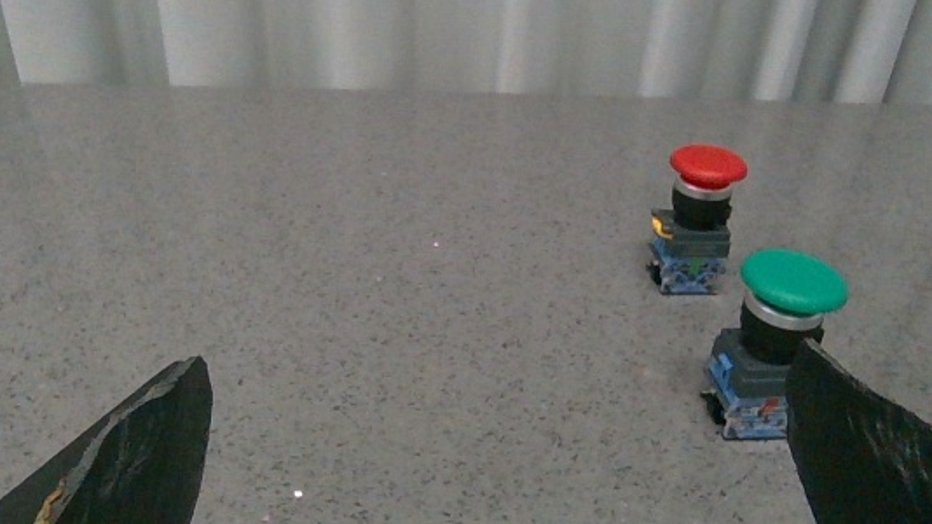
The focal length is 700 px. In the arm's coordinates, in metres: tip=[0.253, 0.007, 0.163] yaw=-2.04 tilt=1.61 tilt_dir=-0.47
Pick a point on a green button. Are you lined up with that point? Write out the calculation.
Green button: pixel (793, 282)
Where the gripper would land if lowered straight down: below the picture
Gap right in the picture ≈ 0.133 m
Gap up in the picture ≈ 0.140 m
Picture right, in the arm's axes = (cos(yaw), sin(yaw)) = (cos(-2.04), sin(-2.04)) = (-0.452, -0.892)
Picture up, in the arm's axes = (-sin(yaw), cos(yaw)) = (0.892, -0.452)
Move = gap right × picture right + gap up × picture up = 0.133 × (-0.452, -0.892) + 0.140 × (0.892, -0.452) = (0.065, -0.182) m
New position = tip + move = (0.253, 0.007) + (0.065, -0.182) = (0.318, -0.175) m
Length of the move = √(0.065² + (-0.182)²) = 0.193 m
Lined up (within 0.02 m)? 0.193 ≥ 0.02, so no
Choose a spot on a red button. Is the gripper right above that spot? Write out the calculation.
Red button: pixel (711, 168)
Where the gripper would land if lowered straight down: below the picture
Gap right in the picture ≈ 0.141 m
Gap up in the picture ≈ 0.244 m
Picture right, in the arm's axes = (cos(yaw), sin(yaw)) = (cos(-2.04), sin(-2.04)) = (-0.452, -0.892)
Picture up, in the arm's axes = (-sin(yaw), cos(yaw)) = (0.892, -0.452)
Move = gap right × picture right + gap up × picture up = 0.141 × (-0.452, -0.892) + 0.244 × (0.892, -0.452) = (0.154, -0.236) m
New position = tip + move = (0.253, 0.007) + (0.154, -0.236) = (0.407, -0.229) m
Length of the move = √(0.154² + (-0.236)²) = 0.282 m
Lined up (within 0.02 m)? 0.282 ≥ 0.02, so no
